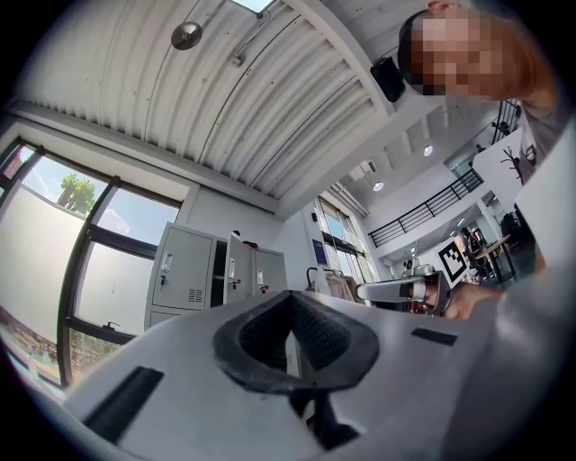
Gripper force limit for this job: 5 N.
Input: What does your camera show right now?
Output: A fisheye view of a bright indoor space with grey metal lockers, large windows, a corrugated white ceiling, a person leaning in at the upper right and black textured gripper fingers in front.
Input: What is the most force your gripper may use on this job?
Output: 5 N
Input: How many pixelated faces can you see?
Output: One
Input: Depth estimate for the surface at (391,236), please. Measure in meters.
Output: about 4.955 m
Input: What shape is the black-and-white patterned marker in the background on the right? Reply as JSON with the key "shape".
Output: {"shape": "square"}
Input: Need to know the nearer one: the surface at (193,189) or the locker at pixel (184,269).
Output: the locker at pixel (184,269)
